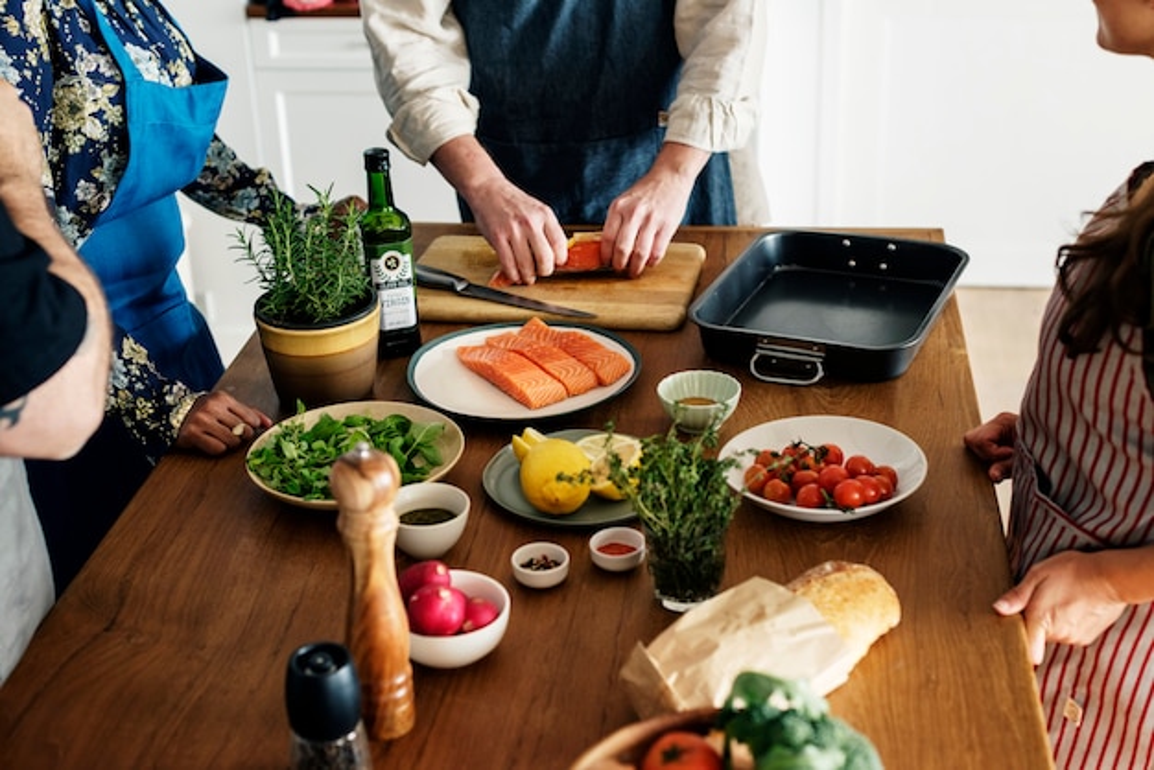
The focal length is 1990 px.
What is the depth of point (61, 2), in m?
2.43
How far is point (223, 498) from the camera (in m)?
2.18
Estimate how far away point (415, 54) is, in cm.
280.5
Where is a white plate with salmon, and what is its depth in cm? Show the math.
Position in the image: (522, 371)
Endpoints: (410, 376), (640, 363)
Apparent span = sqrt((640 - 410)**2 + (376 - 363)**2) = 230 px
Physical span ~ 27.7 cm
Depth = focal length * physical span / apparent span = 1990 * 27.7 / 230 = 239.7 cm
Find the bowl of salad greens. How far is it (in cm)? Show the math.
Position in the image: (338, 433)
Endpoints: (246, 465), (459, 430)
Apparent span = sqrt((459 - 246)**2 + (465 - 430)**2) = 216 px
Physical span ~ 24.1 cm
Depth = focal length * physical span / apparent span = 1990 * 24.1 / 216 = 222.0 cm
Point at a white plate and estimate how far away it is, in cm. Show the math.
Position in the image: (485, 395)
Endpoints: (410, 378), (636, 376)
Apparent span = sqrt((636 - 410)**2 + (378 - 376)**2) = 226 px
Physical span ~ 27.2 cm
Depth = focal length * physical span / apparent span = 1990 * 27.2 / 226 = 239.5 cm
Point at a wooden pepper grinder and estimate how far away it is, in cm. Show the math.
Position in the image: (375, 588)
Endpoints: (360, 444), (389, 739)
Apparent span = sqrt((389 - 360)**2 + (739 - 444)**2) = 296 px
Physical span ~ 26.4 cm
Depth = focal length * physical span / apparent span = 1990 * 26.4 / 296 = 177.5 cm
